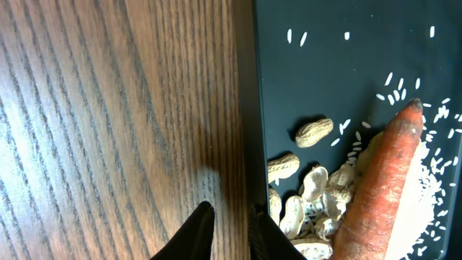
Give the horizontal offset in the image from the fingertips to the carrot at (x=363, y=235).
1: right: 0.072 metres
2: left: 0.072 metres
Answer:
1
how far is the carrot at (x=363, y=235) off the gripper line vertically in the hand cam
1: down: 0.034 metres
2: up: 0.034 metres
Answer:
1
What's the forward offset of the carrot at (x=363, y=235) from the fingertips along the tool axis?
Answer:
0.018 metres
